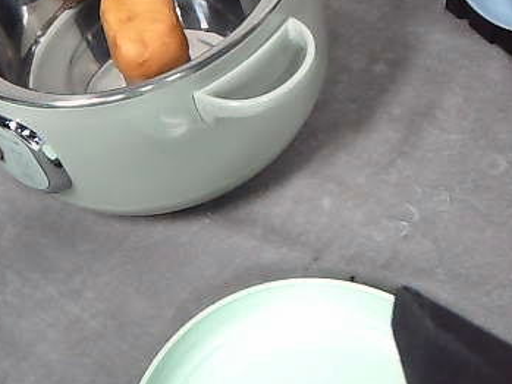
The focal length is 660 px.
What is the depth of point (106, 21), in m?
0.446
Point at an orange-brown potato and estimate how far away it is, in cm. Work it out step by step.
Position in the image: (143, 25)
Opposite edges: (107, 40), (176, 15)
Size in the image = sqrt((176 - 107)^2 + (40 - 15)^2) = 73 px
Actual size ≈ 4.8 cm
Distance = focal length * actual size / size in the image = 660 * 4.8 / 73 = 43.4 cm
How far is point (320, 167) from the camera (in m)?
0.443
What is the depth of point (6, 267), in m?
0.463
